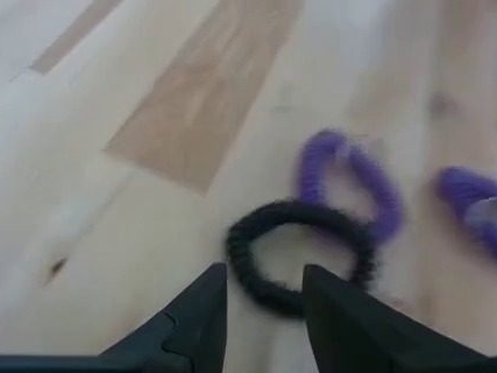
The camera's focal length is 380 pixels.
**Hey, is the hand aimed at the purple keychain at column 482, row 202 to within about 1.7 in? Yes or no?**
no

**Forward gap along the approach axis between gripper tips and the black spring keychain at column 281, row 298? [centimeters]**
1.6 cm

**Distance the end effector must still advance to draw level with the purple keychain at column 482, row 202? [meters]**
0.067 m

